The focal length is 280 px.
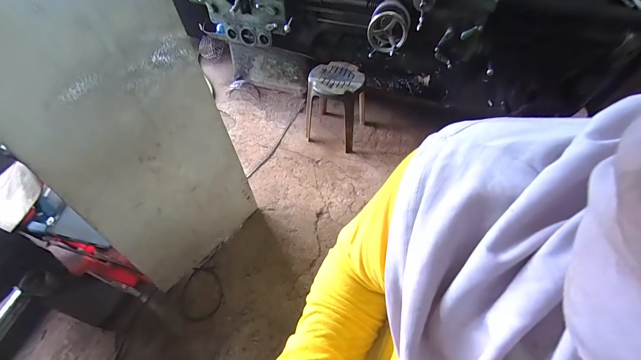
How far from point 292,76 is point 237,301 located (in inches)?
60.26

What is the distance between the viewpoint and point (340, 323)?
0.311 m

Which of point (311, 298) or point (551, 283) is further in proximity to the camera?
point (311, 298)

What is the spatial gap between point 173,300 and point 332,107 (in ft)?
4.977

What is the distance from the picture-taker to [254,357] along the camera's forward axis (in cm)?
118.1

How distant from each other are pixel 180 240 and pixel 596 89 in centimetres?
220.1

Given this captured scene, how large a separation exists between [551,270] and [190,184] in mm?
1248

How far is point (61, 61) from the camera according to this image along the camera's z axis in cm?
75.3

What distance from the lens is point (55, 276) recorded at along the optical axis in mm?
1085

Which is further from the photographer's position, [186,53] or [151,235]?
[151,235]

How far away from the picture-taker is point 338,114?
2.101 metres

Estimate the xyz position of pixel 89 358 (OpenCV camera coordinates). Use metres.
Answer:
(-0.990, 0.767, 1.213)

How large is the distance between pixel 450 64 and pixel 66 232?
1829 millimetres

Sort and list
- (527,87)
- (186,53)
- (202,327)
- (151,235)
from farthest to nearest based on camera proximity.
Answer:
(527,87) > (202,327) > (151,235) > (186,53)

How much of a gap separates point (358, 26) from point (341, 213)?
3.718ft

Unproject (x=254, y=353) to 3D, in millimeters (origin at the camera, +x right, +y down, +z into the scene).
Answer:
(-277, 729, 1188)

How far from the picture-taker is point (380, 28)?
4.583ft

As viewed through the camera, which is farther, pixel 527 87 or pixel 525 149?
pixel 527 87

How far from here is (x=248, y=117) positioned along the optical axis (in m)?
1.990

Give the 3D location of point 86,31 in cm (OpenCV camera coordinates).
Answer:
(-64.4, -40.9, 77.8)

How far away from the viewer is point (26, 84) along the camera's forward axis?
705 millimetres

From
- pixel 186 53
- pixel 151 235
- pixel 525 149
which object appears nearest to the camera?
pixel 525 149

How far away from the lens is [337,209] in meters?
1.605
